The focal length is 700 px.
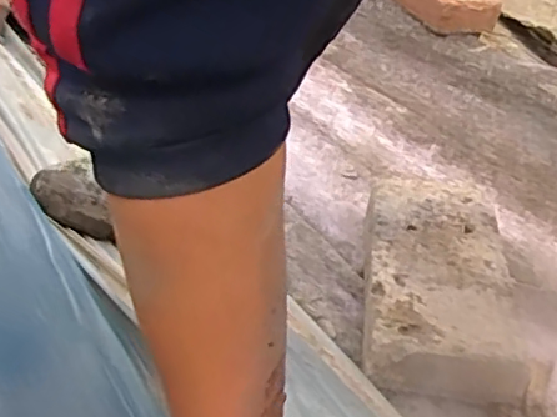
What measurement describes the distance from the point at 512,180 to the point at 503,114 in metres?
0.17

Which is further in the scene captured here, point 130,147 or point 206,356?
point 206,356

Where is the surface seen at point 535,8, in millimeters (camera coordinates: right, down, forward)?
(412, -323, 1134)

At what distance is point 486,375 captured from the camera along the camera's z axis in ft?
1.69

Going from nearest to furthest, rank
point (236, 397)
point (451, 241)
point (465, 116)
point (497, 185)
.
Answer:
point (236, 397), point (451, 241), point (497, 185), point (465, 116)

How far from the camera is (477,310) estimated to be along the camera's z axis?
0.54 metres

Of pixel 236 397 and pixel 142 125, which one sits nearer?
pixel 142 125

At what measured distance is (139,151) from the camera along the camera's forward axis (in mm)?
236

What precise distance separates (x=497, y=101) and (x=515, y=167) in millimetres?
180

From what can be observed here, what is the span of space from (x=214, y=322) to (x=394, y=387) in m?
0.26

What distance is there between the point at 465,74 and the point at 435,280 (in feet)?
1.79

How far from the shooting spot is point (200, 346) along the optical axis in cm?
28.7

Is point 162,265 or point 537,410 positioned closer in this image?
point 162,265

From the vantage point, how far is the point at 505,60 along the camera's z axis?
1066 millimetres

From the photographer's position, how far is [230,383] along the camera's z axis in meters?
0.30

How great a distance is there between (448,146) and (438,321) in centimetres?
36.4

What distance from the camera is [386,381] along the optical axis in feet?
1.67

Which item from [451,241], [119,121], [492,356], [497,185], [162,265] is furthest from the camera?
[497,185]

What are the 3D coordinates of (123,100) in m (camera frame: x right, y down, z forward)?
(-0.050, -0.035, 0.223)

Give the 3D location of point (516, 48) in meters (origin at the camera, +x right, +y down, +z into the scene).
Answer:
(0.373, -0.253, 1.109)

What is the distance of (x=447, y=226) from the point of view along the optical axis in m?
0.63

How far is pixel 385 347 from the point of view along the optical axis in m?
0.51

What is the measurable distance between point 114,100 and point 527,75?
92.3 cm
